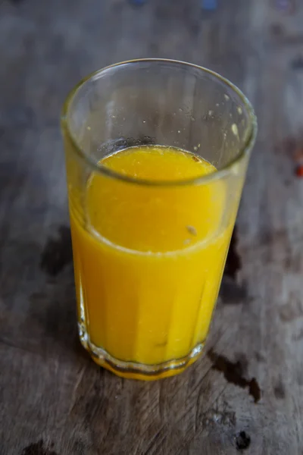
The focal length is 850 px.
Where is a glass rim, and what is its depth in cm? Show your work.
Location: (163, 183)
Edge pixels: (60, 120), (254, 137)
Apparent span = sqrt((254 - 60)^2 + (137 - 120)^2) = 195 px
Physical span ≈ 7.3 cm
Depth = focal length * physical span / apparent span = 850 * 7.3 / 195 = 31.8 cm
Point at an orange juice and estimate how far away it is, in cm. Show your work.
Location: (149, 255)
Edge pixels: (135, 375), (160, 148)
Apparent span = sqrt((160 - 135)^2 + (375 - 148)^2) = 228 px
Physical span ≈ 9.3 cm
Depth = focal length * physical span / apparent span = 850 * 9.3 / 228 = 34.7 cm
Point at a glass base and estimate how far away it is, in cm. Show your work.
Location: (135, 366)
Edge pixels: (83, 346), (191, 363)
Apparent span = sqrt((191 - 83)^2 + (363 - 346)^2) = 109 px
Physical span ≈ 5.0 cm
Depth = focal length * physical span / apparent span = 850 * 5.0 / 109 = 39.0 cm
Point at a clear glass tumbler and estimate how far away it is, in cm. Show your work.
Location: (129, 209)
Edge pixels: (139, 378), (163, 61)
Apparent span = sqrt((163 - 139)^2 + (378 - 61)^2) = 318 px
Physical span ≈ 13.3 cm
Depth = focal length * physical span / apparent span = 850 * 13.3 / 318 = 35.6 cm
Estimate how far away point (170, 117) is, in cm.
39.0
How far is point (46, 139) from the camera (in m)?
0.494
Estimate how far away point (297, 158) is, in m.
0.492
